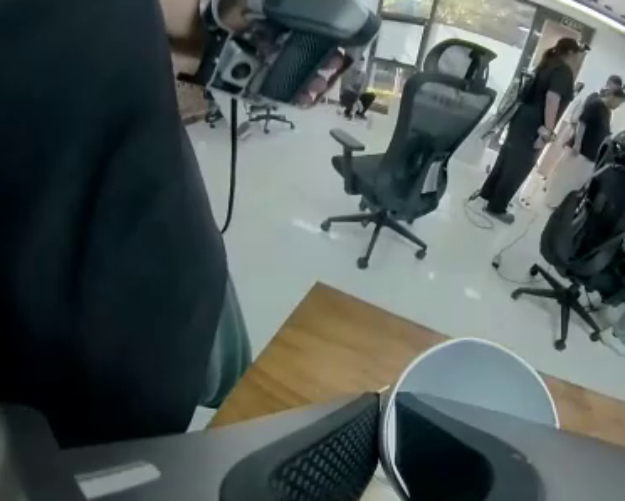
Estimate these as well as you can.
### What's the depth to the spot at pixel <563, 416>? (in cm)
I'd say 17.1 cm.

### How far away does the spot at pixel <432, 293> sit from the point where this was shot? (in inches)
The depth is 51.0 in.

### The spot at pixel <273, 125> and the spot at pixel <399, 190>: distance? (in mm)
Straight line: 2847 mm.

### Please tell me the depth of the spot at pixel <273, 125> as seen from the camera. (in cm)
Estimated at 338.5 cm.

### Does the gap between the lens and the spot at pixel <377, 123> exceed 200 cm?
Yep.

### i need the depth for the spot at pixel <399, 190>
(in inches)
Roughly 43.4 in.

